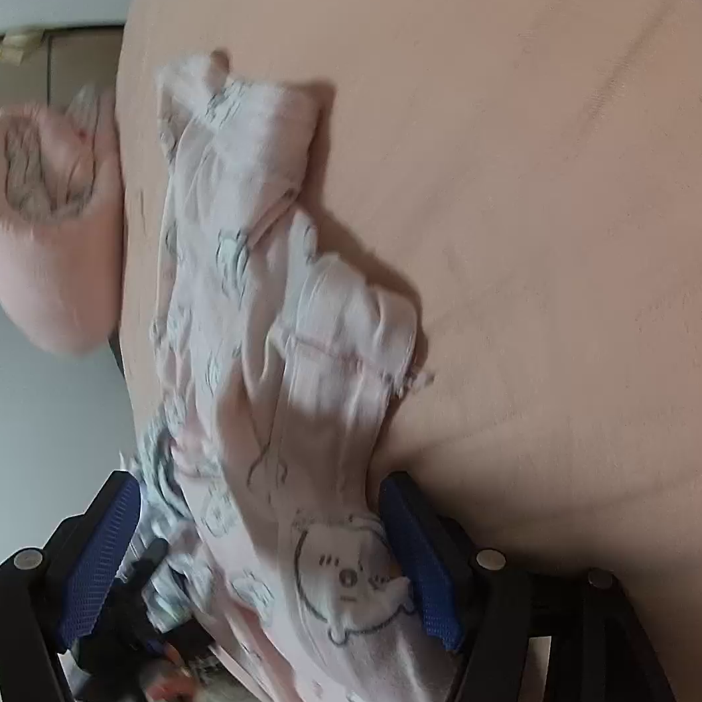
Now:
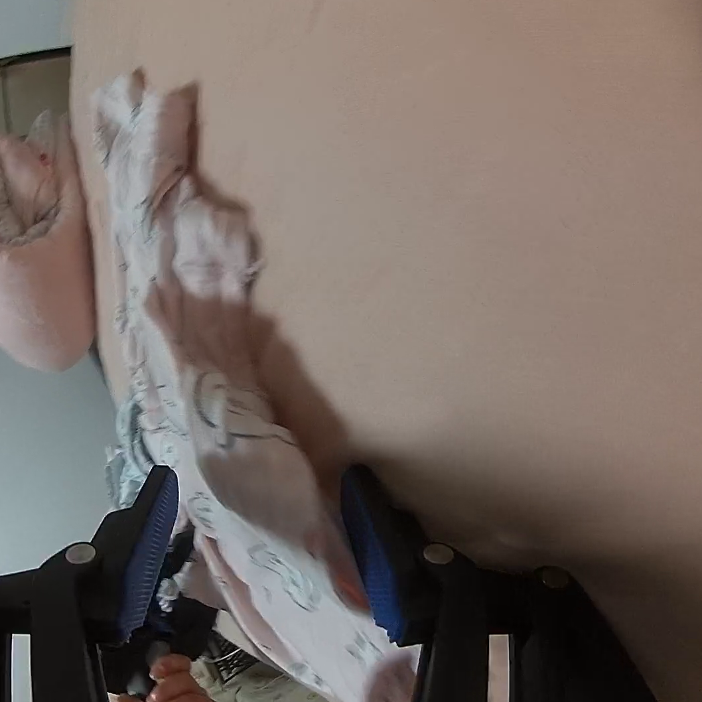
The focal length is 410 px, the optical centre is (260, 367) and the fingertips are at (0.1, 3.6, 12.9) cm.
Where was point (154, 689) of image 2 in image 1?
out of view
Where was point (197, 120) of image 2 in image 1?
[326, 134]
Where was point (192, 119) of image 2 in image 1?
[317, 132]
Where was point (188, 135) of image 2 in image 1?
[309, 151]
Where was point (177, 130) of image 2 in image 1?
[298, 143]
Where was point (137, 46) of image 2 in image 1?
[220, 22]
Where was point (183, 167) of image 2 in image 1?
[295, 192]
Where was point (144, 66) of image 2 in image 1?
[228, 46]
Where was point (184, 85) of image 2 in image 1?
[309, 82]
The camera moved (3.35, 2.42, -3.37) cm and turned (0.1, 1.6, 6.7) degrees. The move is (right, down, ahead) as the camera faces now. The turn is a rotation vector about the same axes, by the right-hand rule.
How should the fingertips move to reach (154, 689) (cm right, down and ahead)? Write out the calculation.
Same point in image 1: out of view, so can't triangulate
Estimated depth ≈ 23.3 cm
Right of the camera ≈ -8.1 cm
Down from the camera ≈ 24.7 cm
Offset = (right, down, depth) - fingertips = (-8.1, 24.7, 23.3) - (0.1, 3.6, 12.9) = (-8.2, 21.1, 10.4) cm
Between the fingers? no
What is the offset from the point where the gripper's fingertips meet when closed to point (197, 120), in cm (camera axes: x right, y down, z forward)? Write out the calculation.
Same point in image 1: (326, 134)
Lens distortion: too large to triangulate
Estimated depth ≈ 13.5 cm
Right of the camera ≈ -2.4 cm
Down from the camera ≈ -9.5 cm
Offset = (right, down, depth) - fingertips = (-2.4, -9.5, 13.5) - (0.1, 3.6, 12.9) = (-2.5, -13.1, 0.6) cm
Between the fingers? no
